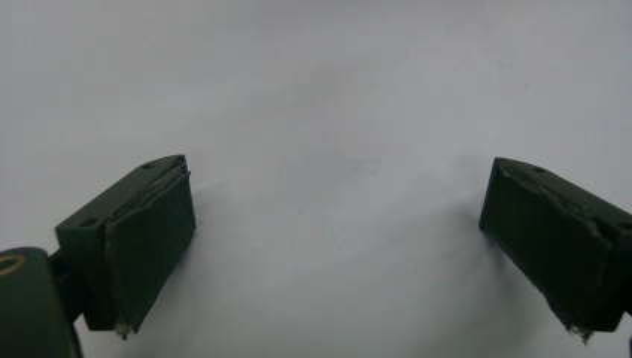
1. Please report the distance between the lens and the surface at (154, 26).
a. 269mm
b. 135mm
b
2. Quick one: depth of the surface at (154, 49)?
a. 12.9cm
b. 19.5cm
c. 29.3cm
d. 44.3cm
a
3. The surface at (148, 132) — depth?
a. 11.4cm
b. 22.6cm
a
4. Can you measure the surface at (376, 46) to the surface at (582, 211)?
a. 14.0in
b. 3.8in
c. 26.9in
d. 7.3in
b
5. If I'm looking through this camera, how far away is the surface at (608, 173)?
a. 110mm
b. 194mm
a
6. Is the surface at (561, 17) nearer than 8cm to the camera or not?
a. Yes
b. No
b
